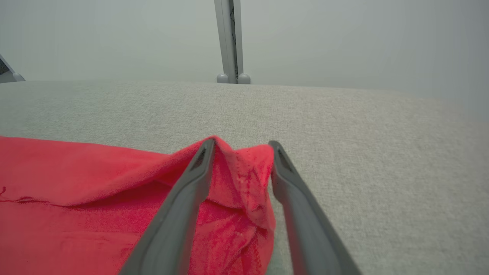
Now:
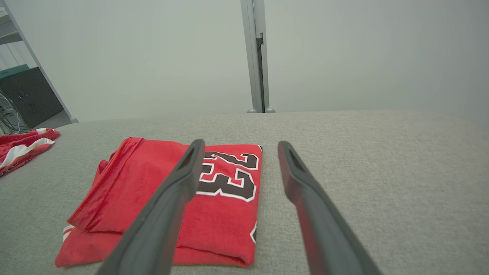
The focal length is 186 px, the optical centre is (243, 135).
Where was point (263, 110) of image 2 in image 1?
[237, 77]
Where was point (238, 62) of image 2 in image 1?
[203, 11]
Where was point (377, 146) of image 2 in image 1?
[357, 154]
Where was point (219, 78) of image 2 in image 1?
[180, 32]
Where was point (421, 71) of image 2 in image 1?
[428, 43]
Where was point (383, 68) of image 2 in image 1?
[384, 34]
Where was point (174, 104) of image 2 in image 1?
[129, 63]
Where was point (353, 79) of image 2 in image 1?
[345, 46]
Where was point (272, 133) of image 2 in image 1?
[217, 118]
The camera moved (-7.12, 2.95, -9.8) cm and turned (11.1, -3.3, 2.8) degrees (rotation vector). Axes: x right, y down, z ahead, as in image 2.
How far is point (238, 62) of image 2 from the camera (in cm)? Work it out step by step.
Match in image 1: (203, 11)
Lens distortion: small
Without the rotation = (203, 11) rotated by (-11.1, 3.3, -2.8) degrees = (213, 60)
Disparity in x = 213 - 238 = -25 px
Pixels from centre = 213 - 243 = -30 px
Depth = (focal length × move right - pixels from centre × move ahead) / disparity = (186 × (-7.12) - (-30) × (-9.8)) / (-25) = (-1324.32 - 294) / (-25) = -1618.32 / (-25) = 64.7 cm
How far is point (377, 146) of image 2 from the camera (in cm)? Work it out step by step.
Match in image 1: (357, 154)
Lens distortion: small
Without the rotation = (357, 154) rotated by (-11.1, 3.3, -2.8) degrees = (379, 187)
Disparity in y = 187 - 146 = 41 px
Pixels from centre = 187 - 135 = 52 px
Depth = (focal length × move down - pixels from centre × move ahead) / disparity = (186 × 2.95 - 52 × (-9.8)) / 41 = (548.7 - (-509.6)) / 41 = 1058.3 / 41 = 25.8 cm
